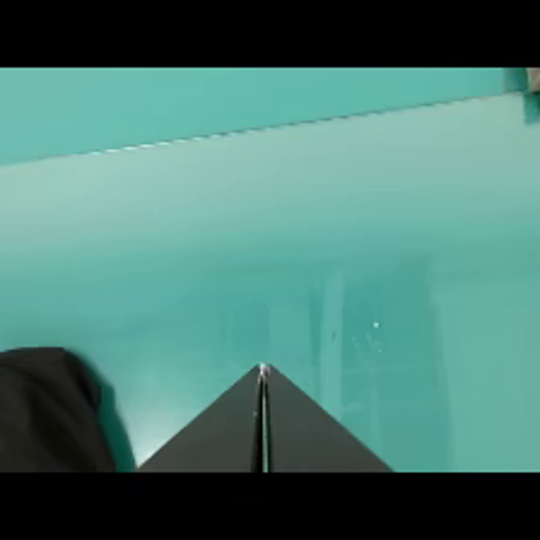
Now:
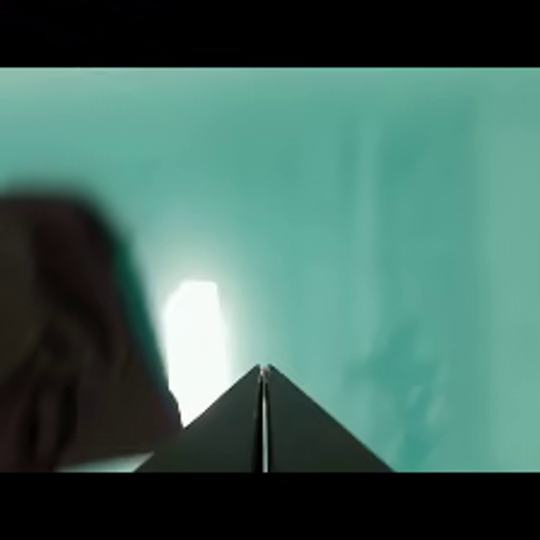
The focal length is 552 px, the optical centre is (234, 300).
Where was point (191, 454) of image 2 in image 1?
on the gripper
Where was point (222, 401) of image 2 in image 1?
on the gripper
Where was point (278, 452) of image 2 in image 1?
on the gripper
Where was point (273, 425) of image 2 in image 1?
on the gripper
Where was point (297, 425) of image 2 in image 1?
on the gripper
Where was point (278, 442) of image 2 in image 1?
on the gripper
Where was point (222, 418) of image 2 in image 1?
on the gripper
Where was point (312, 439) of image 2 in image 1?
on the gripper
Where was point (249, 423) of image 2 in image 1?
on the gripper
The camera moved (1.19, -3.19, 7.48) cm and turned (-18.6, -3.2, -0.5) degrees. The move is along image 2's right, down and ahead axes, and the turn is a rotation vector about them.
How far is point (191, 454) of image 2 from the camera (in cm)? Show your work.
In image 1: it moves with the camera, so can't triangulate
Estimated depth ≈ 10.9 cm
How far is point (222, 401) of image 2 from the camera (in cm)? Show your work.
In image 1: it moves with the camera, so can't triangulate
Estimated depth ≈ 13.7 cm
